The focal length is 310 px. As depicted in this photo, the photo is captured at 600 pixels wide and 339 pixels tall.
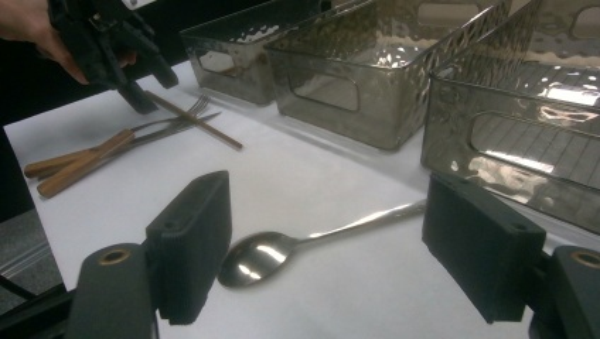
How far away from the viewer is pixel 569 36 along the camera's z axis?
0.336 m

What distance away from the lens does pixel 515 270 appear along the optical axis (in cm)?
7.0

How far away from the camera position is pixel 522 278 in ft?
0.230

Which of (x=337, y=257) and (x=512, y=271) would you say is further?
(x=337, y=257)

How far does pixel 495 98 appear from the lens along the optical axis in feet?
0.584

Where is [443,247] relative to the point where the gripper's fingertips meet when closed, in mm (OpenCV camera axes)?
(35, 17, -19)

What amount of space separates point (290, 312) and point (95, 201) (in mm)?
210

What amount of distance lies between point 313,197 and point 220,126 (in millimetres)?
166

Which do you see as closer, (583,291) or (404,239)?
(583,291)

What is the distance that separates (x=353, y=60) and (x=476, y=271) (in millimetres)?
410

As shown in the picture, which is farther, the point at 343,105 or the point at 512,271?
the point at 343,105

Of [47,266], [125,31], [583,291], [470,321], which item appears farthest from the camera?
[47,266]

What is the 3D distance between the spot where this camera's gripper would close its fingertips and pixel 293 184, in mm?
143

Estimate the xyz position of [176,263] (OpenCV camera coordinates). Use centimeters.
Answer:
(-2.6, 2.0, 6.5)

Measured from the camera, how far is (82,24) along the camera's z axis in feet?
0.954

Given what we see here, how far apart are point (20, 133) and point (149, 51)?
21.4cm

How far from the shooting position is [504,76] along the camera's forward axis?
328mm

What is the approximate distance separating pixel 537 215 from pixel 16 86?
99.1 centimetres

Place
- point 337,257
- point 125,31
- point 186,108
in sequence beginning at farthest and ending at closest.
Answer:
point 186,108, point 125,31, point 337,257

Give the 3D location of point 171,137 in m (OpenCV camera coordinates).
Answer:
(-0.143, -0.036, 0.343)

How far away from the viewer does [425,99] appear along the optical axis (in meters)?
0.269

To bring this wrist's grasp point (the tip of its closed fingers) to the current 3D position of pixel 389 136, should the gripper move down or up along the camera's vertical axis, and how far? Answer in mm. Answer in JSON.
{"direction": "up", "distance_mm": 34}

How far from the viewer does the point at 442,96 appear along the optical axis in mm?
202

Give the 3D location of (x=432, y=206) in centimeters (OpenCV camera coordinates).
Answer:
(4.3, 1.2, 10.0)

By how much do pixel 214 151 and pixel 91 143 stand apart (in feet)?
0.543

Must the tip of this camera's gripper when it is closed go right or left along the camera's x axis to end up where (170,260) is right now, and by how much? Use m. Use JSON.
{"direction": "left", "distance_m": 0.036}

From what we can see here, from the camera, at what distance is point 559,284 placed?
60 millimetres
